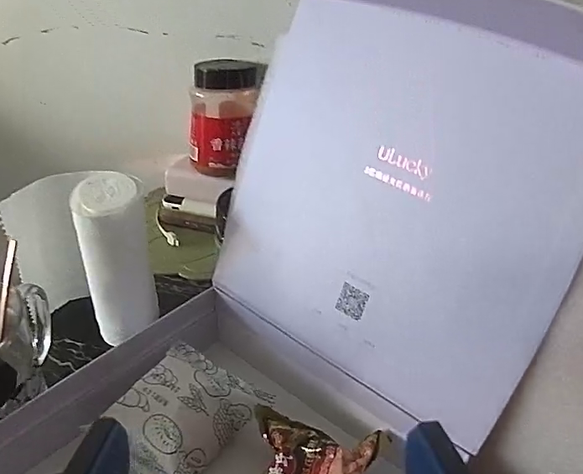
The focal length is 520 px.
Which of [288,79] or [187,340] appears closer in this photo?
[288,79]

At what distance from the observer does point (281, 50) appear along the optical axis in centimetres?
34.2

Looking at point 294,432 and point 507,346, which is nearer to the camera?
point 507,346

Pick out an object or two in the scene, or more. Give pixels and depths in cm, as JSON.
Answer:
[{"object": "bottle", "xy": [226, 123], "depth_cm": 47.5}, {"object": "open lavender gift box", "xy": [34, 431], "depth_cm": 29.0}]

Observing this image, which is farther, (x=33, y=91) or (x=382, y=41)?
(x=33, y=91)

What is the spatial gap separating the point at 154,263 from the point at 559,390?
0.380 metres

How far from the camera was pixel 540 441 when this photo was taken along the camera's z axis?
0.260 m

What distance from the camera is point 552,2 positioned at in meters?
0.188

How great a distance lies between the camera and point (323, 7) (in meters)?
0.319

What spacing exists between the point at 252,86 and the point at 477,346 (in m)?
0.320

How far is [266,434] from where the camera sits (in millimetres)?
308

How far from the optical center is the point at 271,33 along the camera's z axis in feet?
1.561

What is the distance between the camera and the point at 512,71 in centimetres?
25.1

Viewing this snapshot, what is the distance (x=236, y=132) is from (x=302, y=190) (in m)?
0.170

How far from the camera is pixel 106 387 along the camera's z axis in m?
0.328

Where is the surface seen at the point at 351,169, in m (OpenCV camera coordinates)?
(0.036, -0.041, 0.313)

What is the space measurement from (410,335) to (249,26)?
0.342 meters

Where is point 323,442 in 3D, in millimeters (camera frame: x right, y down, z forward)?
(21, 127, 301)
